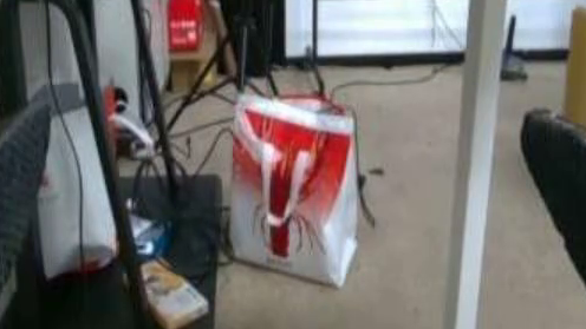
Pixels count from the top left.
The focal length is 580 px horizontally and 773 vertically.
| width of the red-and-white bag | 0.30 m. |
